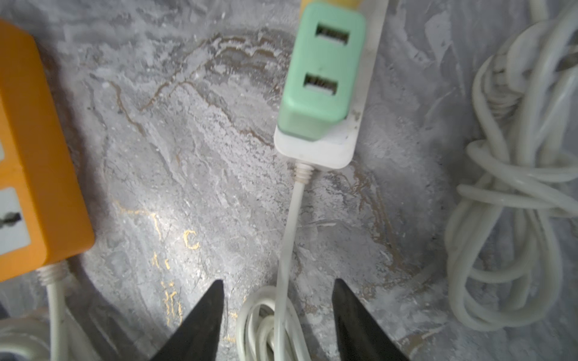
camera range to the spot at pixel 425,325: 152mm
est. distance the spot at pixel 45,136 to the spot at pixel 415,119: 257mm
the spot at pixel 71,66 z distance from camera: 144mm
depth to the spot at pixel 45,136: 133mm
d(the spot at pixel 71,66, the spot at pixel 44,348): 182mm
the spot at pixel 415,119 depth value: 152mm
